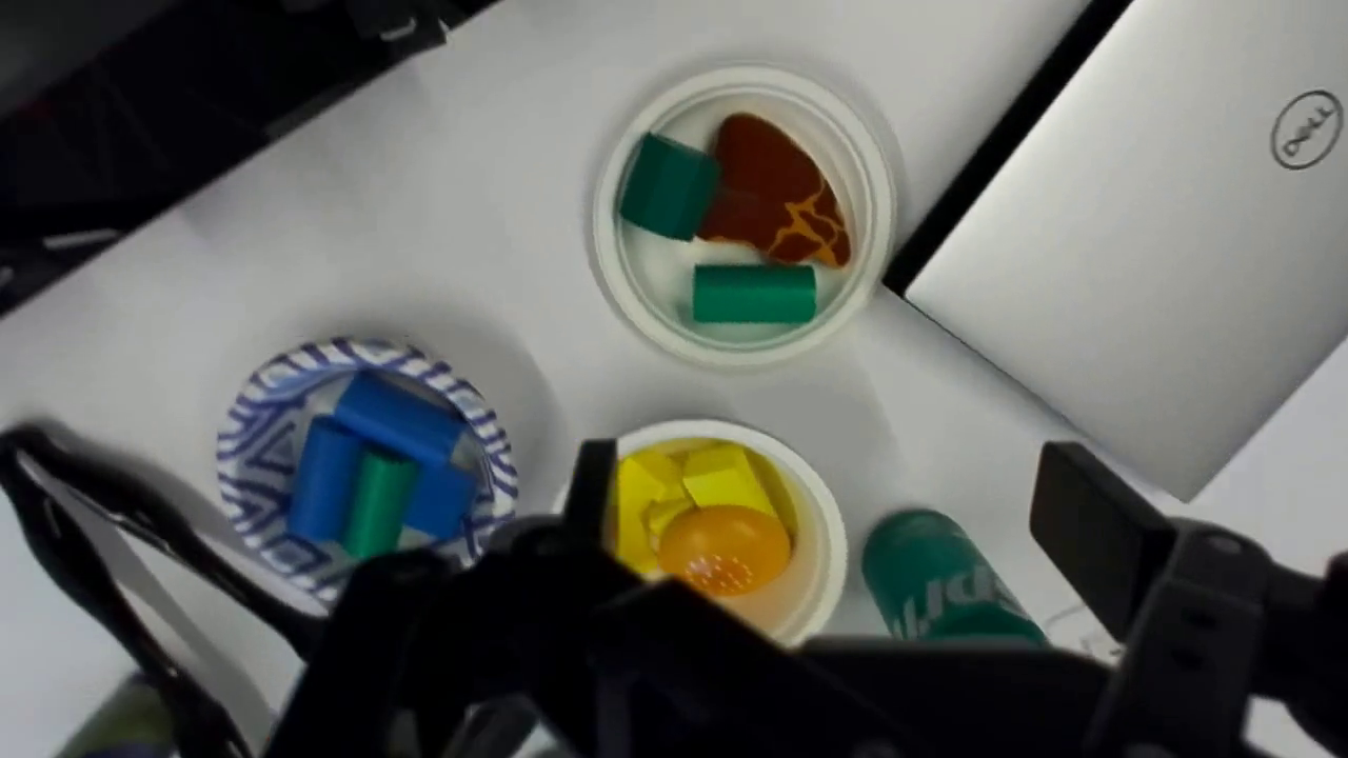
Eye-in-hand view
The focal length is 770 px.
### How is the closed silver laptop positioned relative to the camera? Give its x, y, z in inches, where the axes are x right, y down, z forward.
[9.4, -2.9, 14.9]

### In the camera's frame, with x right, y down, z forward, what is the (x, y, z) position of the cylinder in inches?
[1.5, -1.8, 15.5]

